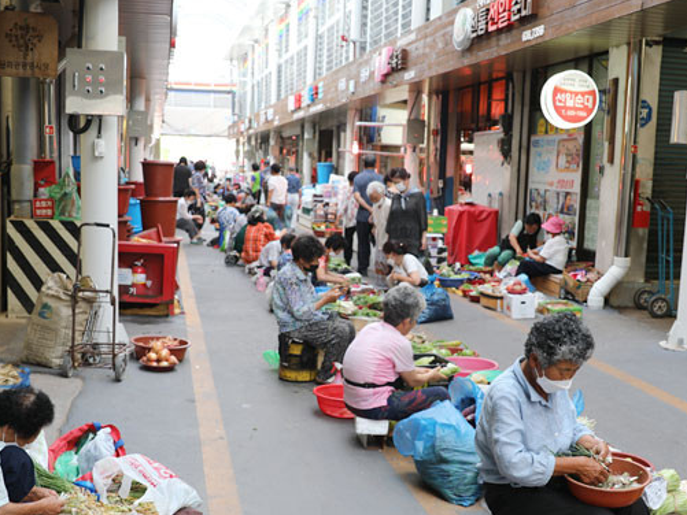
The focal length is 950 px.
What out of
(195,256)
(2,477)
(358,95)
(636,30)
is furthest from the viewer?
(358,95)

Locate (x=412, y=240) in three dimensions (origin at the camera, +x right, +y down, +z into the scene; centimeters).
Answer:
(101, -24, 1401)

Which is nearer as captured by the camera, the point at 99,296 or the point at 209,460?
the point at 209,460

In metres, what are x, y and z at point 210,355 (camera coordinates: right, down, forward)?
(-1.37, 1.01, 9.74)

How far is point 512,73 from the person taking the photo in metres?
17.3

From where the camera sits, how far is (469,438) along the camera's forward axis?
586 cm

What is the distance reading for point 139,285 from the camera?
11389 mm

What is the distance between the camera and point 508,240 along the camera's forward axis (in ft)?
52.4

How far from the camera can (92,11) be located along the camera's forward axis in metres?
9.02

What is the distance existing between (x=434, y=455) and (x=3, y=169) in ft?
25.4

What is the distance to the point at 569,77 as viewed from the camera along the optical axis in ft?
40.2

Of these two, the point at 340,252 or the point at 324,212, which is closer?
the point at 340,252

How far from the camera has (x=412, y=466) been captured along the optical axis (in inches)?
252

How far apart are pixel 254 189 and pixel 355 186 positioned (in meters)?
16.6

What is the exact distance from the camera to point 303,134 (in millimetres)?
41660

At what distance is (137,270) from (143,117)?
14.3 meters

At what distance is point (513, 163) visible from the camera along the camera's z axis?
17.4m

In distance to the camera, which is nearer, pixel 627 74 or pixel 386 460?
pixel 386 460

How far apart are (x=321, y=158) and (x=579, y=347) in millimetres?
34792

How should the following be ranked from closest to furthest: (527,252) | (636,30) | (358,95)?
(636,30)
(527,252)
(358,95)

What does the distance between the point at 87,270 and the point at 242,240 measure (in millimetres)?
8365

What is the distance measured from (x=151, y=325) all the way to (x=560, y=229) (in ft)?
20.3

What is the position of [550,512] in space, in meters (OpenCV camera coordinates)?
(0.92, 1.14, 4.16)
